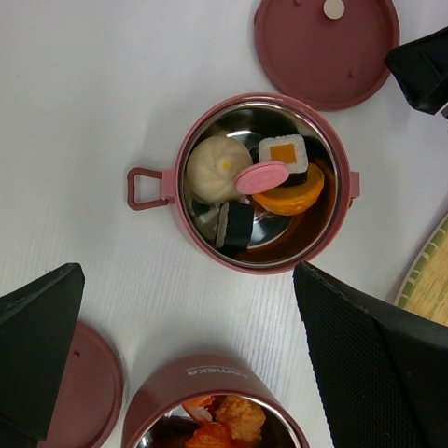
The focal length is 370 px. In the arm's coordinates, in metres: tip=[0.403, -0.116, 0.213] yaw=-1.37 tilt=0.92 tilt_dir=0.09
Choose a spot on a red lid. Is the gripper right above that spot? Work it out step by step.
Red lid: pixel (324, 61)
Where the gripper would land: (159, 254)
Offset right in the image ≈ 0.162 m
Offset up in the image ≈ 0.190 m
Image right, in the arm's axes = (cos(yaw), sin(yaw)) = (cos(-1.37), sin(-1.37)) = (0.199, -0.980)
Image up, in the arm's axes = (-sin(yaw), cos(yaw)) = (0.980, 0.199)
Move = offset right × image right + offset up × image up = 0.162 × (0.199, -0.980) + 0.190 × (0.980, 0.199) = (0.218, -0.121) m
Target = tip + move = (0.403, -0.116) + (0.218, -0.121) = (0.621, -0.237) m
Length of the move = √(0.218² + (-0.121)²) = 0.249 m
Lined up (within 0.02 m)? 0.249 ≥ 0.02, so no
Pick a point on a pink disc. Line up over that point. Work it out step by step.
Pink disc: pixel (264, 176)
Where the gripper would land: (159, 254)
Offset right in the image ≈ 0.080 m
Offset up in the image ≈ 0.064 m
Image right, in the arm's axes = (cos(yaw), sin(yaw)) = (cos(-1.37), sin(-1.37)) = (0.199, -0.980)
Image up, in the arm's axes = (-sin(yaw), cos(yaw)) = (0.980, 0.199)
Move = offset right × image right + offset up × image up = 0.080 × (0.199, -0.980) + 0.064 × (0.980, 0.199) = (0.079, -0.066) m
Target = tip + move = (0.403, -0.116) + (0.079, -0.066) = (0.482, -0.182) m
Length of the move = √(0.079² + (-0.066)²) = 0.103 m
Already lined up (within 0.02 m)? 0.103 ≥ 0.02, so no
